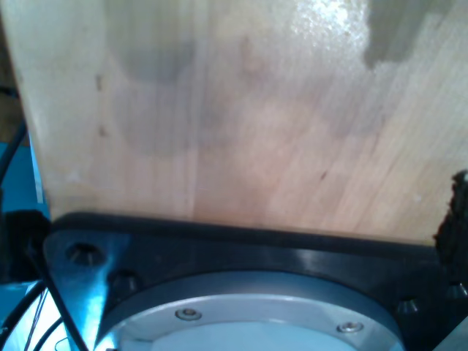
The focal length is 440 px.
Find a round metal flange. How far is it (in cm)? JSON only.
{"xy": [246, 311], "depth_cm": 14.1}
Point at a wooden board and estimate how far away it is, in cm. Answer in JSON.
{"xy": [296, 115], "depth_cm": 10.7}
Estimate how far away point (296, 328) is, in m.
0.145
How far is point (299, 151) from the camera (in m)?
0.114
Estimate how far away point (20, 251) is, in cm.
14.1
